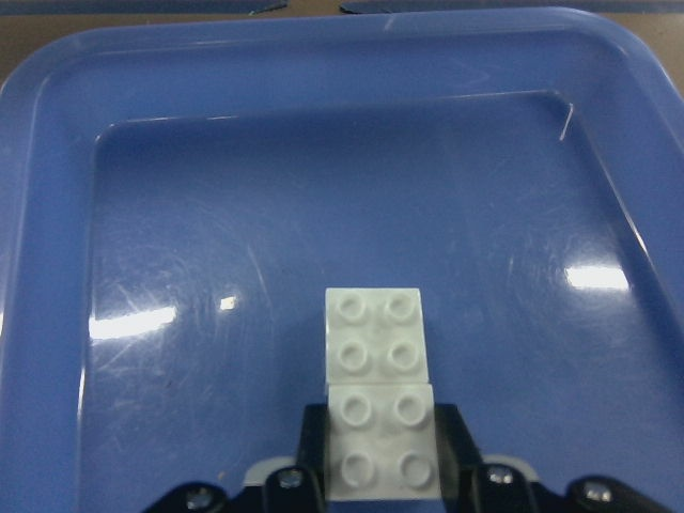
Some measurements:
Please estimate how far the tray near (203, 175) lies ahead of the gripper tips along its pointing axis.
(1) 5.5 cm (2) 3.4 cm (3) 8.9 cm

1

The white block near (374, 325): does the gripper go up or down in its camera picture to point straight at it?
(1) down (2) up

2

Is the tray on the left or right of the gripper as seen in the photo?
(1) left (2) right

1

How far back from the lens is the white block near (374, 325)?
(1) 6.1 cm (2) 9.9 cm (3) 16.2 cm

3

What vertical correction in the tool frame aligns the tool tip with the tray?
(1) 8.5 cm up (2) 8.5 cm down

1

